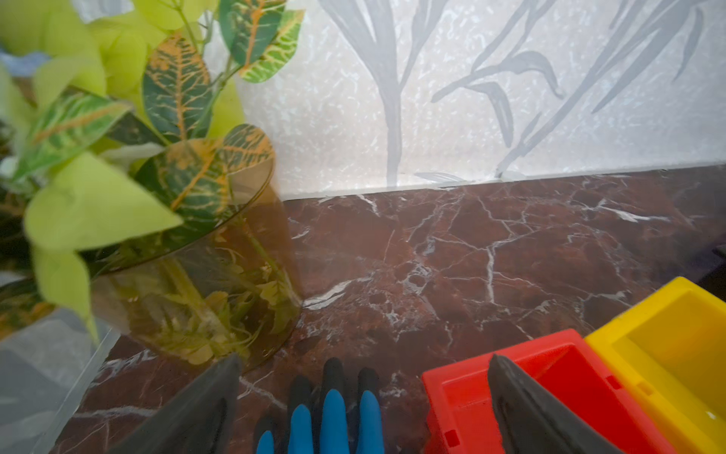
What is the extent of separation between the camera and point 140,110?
0.164 meters

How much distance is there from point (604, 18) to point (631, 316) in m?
0.382

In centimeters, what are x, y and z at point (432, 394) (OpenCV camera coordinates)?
(4.5, 10.0, 16.1)

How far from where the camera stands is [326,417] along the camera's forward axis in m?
0.195

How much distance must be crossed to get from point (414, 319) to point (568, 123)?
0.424m

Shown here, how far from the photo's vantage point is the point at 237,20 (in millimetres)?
144

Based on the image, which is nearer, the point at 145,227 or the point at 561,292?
the point at 145,227

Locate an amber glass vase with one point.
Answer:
[204, 295]

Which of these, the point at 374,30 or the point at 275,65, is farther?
the point at 374,30

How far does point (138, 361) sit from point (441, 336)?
0.310m

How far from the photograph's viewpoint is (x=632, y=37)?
0.362m

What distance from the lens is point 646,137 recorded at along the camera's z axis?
464 millimetres

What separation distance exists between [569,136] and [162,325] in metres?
0.616

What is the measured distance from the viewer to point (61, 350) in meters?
0.271

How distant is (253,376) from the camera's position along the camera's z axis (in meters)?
0.244

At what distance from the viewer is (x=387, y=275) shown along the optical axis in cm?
31.9

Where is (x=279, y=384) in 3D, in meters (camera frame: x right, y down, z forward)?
(-0.077, 0.140, 0.238)

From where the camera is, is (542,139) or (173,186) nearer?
(173,186)
